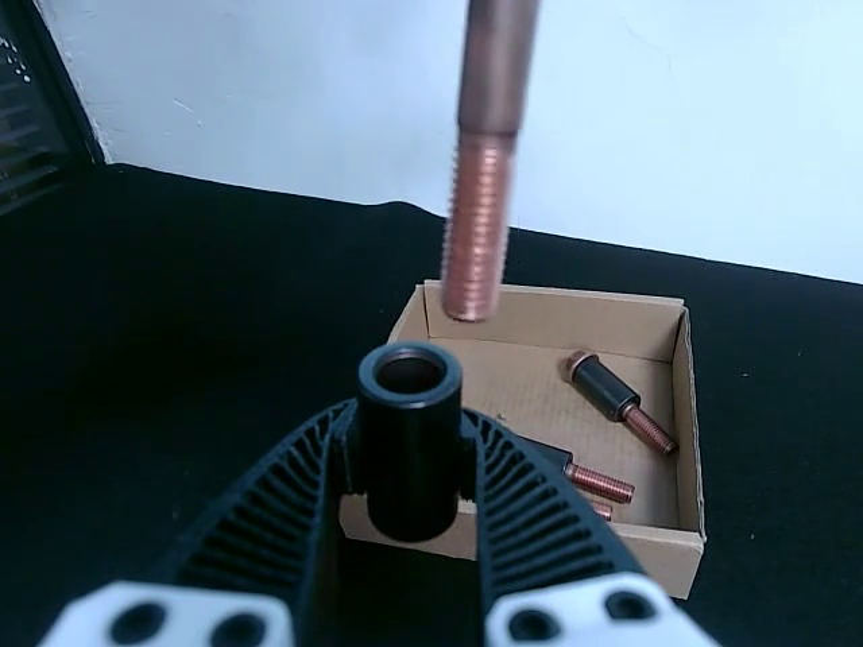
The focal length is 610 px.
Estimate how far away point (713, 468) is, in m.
0.297
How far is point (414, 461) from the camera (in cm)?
11.6
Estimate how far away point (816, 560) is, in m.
0.257
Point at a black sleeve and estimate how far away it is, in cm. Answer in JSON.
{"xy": [409, 452], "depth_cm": 11.5}
